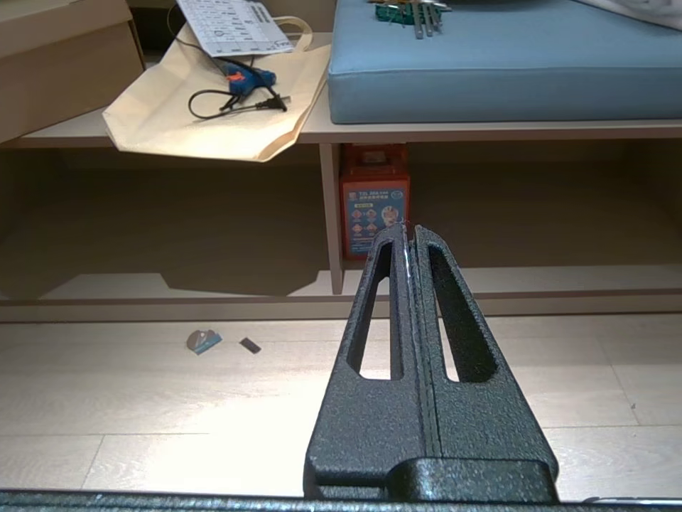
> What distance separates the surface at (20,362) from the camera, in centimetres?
approximately 93.9 centimetres
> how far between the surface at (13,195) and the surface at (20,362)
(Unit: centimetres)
approximately 43.4 centimetres
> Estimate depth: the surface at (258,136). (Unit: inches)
approximately 26.8 inches
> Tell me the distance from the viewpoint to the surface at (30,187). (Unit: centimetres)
approximately 119.8 centimetres
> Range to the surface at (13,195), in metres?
approximately 1.139 metres
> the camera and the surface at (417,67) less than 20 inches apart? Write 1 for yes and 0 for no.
0
